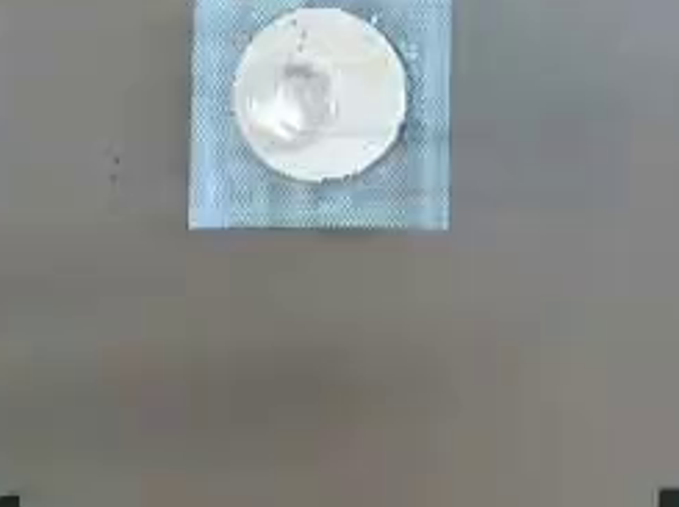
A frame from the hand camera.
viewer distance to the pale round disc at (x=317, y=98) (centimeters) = 51.2
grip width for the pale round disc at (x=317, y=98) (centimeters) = 8.2
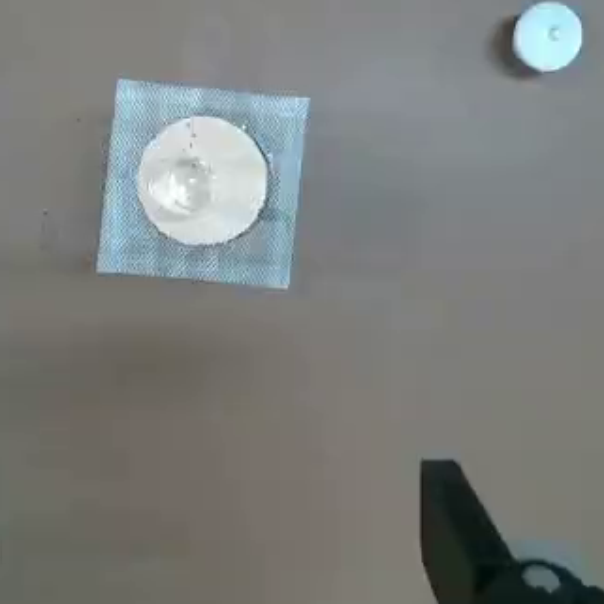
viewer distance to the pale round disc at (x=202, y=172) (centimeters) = 46.5
